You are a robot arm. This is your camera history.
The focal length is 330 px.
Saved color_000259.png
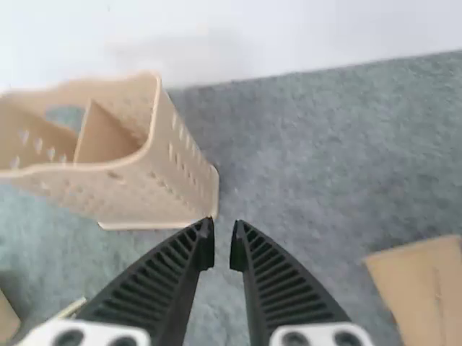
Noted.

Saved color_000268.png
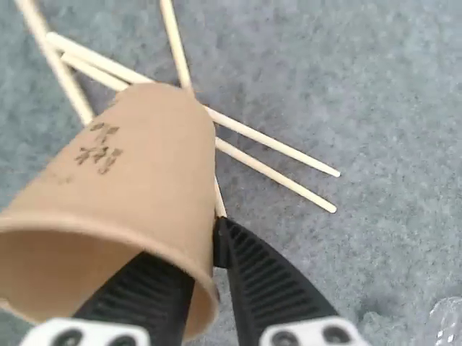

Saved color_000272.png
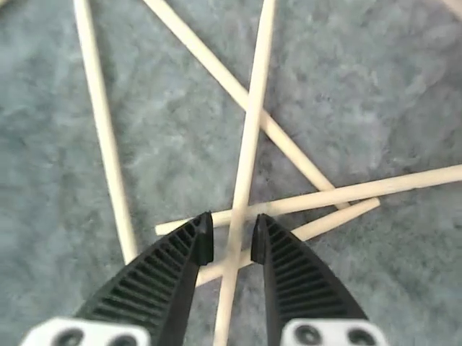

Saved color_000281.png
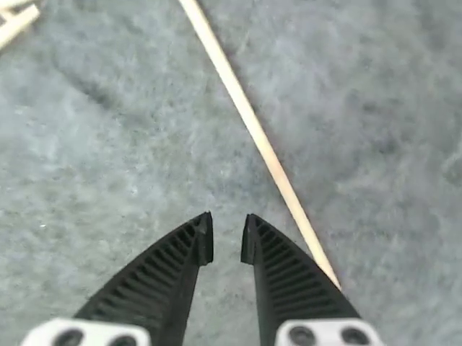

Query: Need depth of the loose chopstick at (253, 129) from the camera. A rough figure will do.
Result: Roughly 15 centimeters.
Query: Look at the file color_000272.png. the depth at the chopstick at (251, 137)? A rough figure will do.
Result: Approximately 15 centimeters.
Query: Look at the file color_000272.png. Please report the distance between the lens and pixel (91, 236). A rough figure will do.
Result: 16 centimeters.
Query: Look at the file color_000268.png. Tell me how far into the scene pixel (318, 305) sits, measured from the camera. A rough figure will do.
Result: 9 centimeters or so.
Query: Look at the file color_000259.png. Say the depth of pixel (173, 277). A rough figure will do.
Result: 10 centimeters or so.
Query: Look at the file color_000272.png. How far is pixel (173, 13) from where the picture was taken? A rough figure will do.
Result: It's roughly 15 centimeters from the lens.
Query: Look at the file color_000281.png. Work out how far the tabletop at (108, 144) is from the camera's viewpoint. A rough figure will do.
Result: 16 centimeters from the camera.
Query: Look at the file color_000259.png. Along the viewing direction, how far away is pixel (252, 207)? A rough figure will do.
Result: It's about 35 centimeters away.
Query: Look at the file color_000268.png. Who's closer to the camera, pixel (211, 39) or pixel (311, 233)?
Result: Pixel (211, 39) is nearer the lens.
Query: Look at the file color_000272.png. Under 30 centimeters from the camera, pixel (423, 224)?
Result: Yes.
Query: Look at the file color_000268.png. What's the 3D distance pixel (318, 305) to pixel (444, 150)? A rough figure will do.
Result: It's about 30 centimeters.
